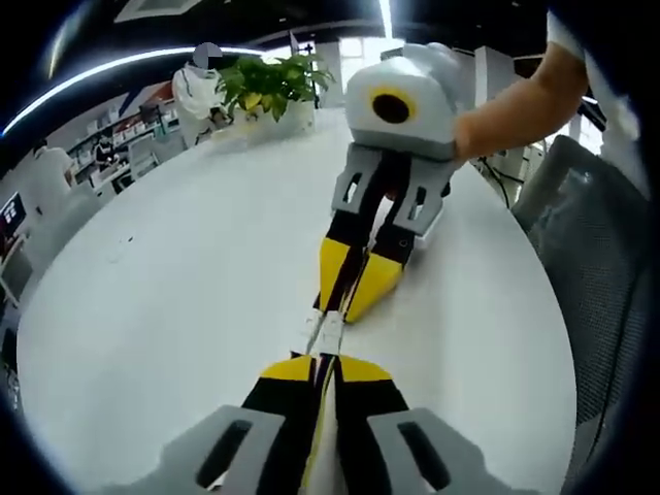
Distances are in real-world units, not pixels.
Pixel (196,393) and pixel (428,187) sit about 22 cm from each other.
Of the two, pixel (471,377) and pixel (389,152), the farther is pixel (389,152).
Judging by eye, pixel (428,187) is 13 cm from the camera.
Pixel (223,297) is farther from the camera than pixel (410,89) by 8 cm.
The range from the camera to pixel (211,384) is 11 cm.
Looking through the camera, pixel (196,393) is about 11 cm away.
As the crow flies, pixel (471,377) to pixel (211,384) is 17 cm.
